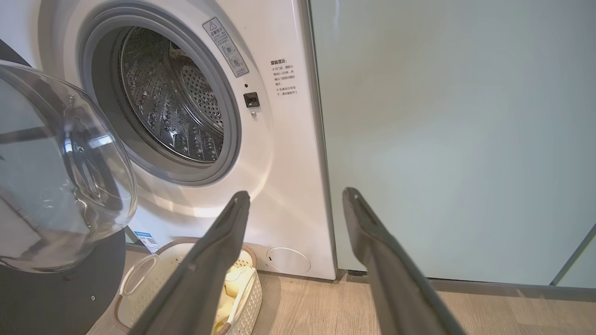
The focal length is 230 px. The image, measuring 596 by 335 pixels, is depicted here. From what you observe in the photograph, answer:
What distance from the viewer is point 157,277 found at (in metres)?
0.54

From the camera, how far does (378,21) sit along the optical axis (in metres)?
0.24

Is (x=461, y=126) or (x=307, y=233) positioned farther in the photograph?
(x=307, y=233)

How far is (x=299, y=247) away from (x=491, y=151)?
0.38m

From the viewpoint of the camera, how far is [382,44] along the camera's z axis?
0.25m

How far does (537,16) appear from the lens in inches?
7.93

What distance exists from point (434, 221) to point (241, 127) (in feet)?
1.18

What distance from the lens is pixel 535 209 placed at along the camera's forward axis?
1.051ft

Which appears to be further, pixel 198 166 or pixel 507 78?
pixel 198 166

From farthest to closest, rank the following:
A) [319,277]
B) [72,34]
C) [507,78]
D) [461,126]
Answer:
1. [319,277]
2. [72,34]
3. [461,126]
4. [507,78]

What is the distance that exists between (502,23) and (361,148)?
0.20 m

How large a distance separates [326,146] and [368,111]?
0.08 m

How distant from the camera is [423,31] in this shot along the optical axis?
235 mm

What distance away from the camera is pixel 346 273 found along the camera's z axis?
581 mm

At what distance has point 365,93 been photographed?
0.935 ft

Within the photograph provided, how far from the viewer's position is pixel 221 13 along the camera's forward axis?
0.27 m

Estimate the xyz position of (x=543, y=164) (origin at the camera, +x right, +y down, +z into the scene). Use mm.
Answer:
(328, -6, 282)

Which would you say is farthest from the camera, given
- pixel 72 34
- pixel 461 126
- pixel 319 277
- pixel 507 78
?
pixel 319 277

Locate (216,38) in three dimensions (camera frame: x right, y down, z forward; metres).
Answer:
(-0.107, -0.177, 0.301)

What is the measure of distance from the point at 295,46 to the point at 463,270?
504 mm

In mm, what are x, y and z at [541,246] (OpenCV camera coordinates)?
(411, 129, 353)

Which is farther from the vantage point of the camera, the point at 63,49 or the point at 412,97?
the point at 63,49

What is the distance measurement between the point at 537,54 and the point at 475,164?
14.4cm
